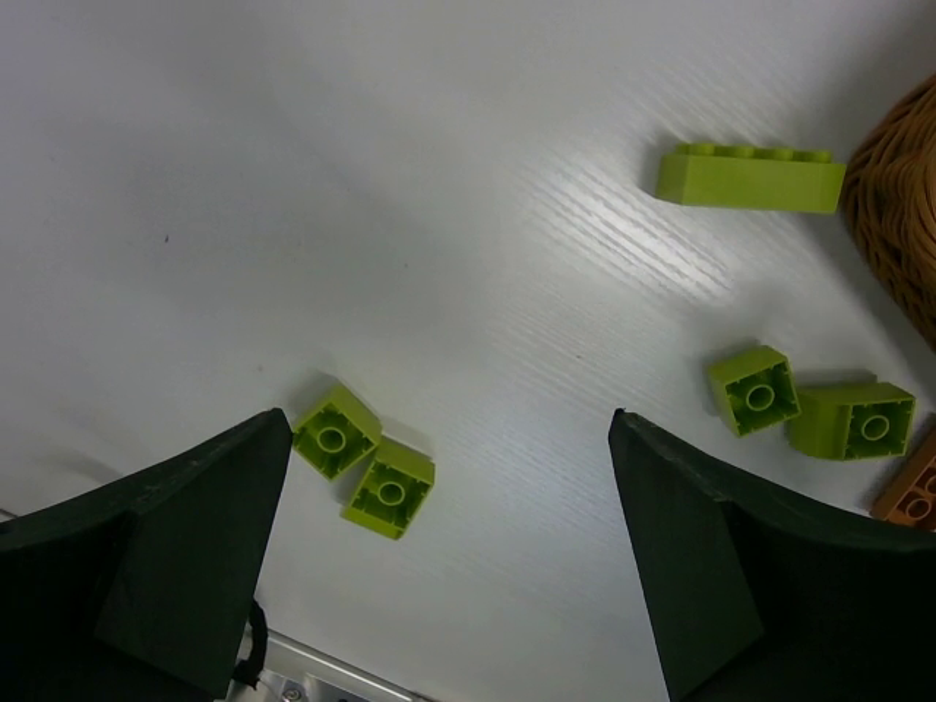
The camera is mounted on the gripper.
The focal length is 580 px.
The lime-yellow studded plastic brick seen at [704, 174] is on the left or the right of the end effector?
right
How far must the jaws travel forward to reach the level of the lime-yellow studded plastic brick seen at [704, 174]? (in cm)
11.0cm
